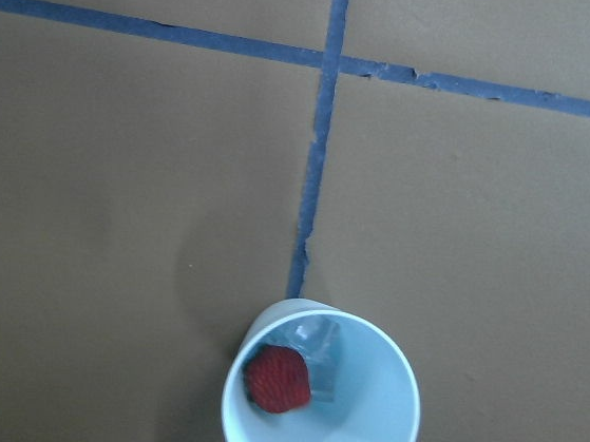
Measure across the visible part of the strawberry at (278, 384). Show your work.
Actual size ≈ 3.3 cm
Edges: (265, 345), (287, 411)
Size in the image = sqrt((287 - 265)^2 + (411 - 345)^2) = 70 px
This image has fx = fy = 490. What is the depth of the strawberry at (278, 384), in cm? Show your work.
Distance = focal length * actual size / size in the image = 490 * 3.3 / 70 = 23.1 cm
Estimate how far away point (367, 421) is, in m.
0.223
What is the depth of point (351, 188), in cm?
27.8
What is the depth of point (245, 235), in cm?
27.4
